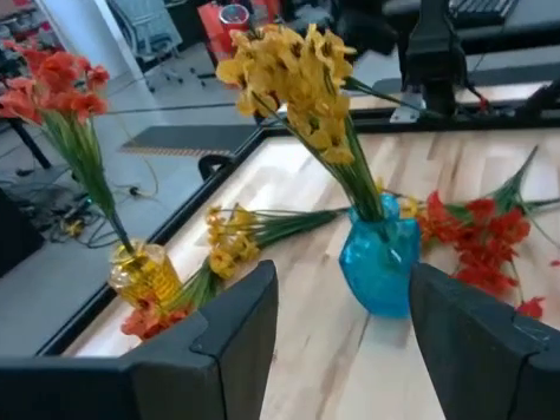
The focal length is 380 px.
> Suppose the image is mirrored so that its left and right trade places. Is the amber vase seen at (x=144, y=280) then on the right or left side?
right
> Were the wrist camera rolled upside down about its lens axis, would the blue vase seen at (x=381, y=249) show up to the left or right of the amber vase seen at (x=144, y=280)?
left
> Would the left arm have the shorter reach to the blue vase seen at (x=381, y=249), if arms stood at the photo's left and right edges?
no
